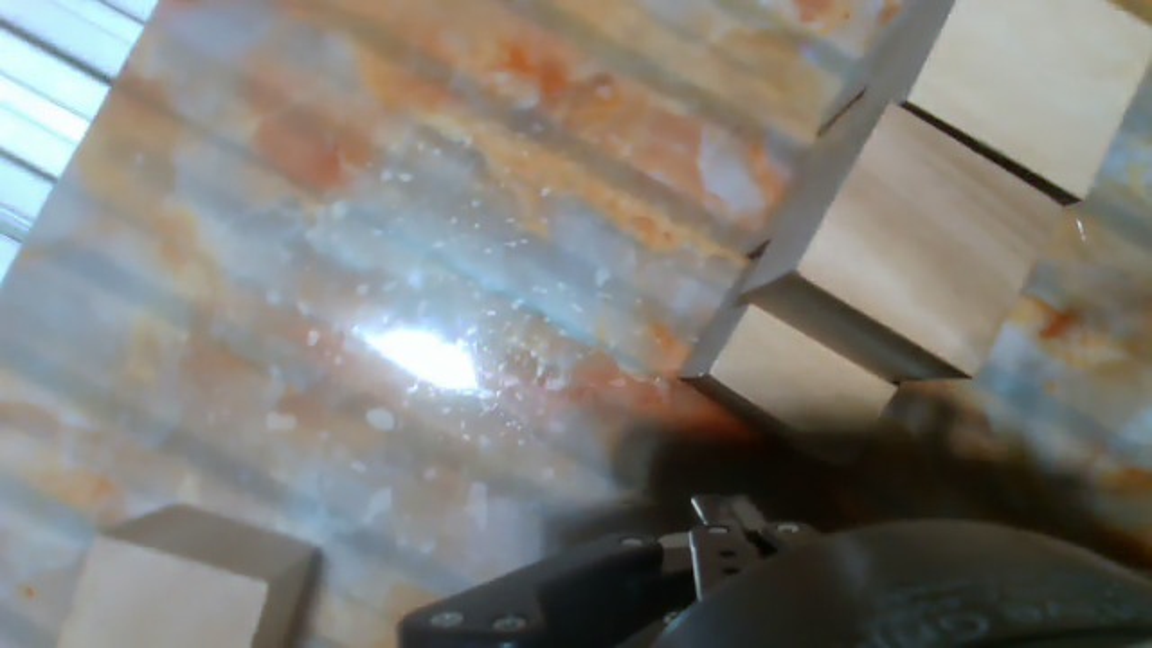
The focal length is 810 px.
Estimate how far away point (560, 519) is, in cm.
33.6
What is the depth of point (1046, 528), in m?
0.352
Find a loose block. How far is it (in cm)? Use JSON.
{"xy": [173, 585], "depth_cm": 26.3}
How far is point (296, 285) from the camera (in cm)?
33.3
